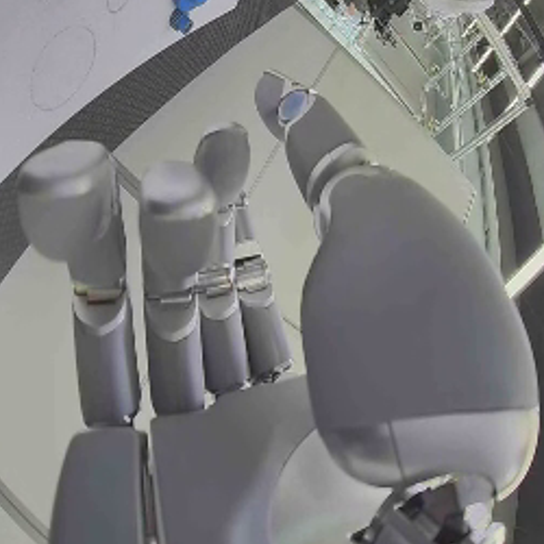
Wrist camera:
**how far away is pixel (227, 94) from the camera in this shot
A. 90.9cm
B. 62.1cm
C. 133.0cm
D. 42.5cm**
A

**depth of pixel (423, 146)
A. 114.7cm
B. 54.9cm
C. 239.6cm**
A

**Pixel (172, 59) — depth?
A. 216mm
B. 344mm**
B

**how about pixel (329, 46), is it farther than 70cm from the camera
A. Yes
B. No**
A

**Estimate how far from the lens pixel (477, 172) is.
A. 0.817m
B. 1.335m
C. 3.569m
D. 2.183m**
D

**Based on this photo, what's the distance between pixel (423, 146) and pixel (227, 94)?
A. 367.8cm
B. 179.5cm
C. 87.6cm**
C

